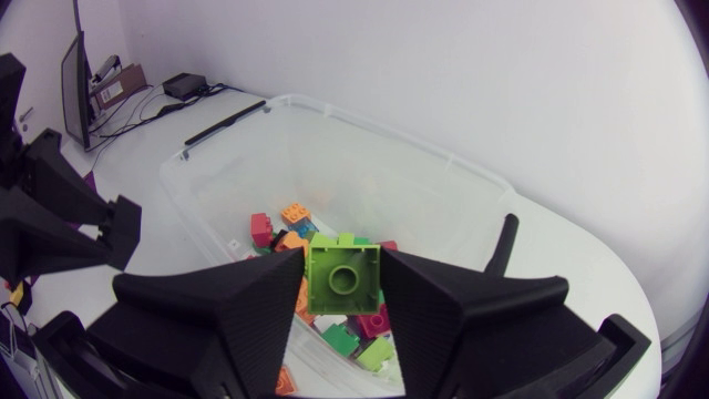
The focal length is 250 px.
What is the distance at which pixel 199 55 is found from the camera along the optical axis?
79.8 cm

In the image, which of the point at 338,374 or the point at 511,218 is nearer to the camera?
the point at 338,374

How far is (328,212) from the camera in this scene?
1.087ft

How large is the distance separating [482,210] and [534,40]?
12.46 inches

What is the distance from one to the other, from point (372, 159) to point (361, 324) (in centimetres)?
16.4

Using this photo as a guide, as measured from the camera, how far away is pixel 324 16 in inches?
17.63

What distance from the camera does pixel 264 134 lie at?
28.6 centimetres

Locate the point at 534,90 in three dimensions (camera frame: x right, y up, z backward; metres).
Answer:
(0.318, 0.161, -0.310)

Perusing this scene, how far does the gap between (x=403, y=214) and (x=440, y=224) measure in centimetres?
4.0

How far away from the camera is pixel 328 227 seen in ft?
1.149

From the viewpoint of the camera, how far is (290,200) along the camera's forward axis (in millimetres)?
366

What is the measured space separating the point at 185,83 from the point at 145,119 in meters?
0.200

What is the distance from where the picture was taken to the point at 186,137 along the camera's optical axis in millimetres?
561

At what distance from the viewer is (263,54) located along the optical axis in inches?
24.27

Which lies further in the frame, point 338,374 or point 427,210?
point 427,210

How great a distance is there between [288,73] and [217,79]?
16.14 inches

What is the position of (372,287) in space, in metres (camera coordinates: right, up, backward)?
(0.016, -0.057, -0.134)

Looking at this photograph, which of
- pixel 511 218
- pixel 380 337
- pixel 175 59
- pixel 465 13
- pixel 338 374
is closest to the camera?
pixel 338 374

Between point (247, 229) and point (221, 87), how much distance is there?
703mm

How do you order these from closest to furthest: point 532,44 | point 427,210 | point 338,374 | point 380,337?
point 338,374 → point 380,337 → point 427,210 → point 532,44

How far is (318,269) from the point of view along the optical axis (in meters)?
0.136

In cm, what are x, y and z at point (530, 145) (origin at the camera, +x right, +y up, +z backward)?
(34.3, 7.6, -37.0)

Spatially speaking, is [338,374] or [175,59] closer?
[338,374]
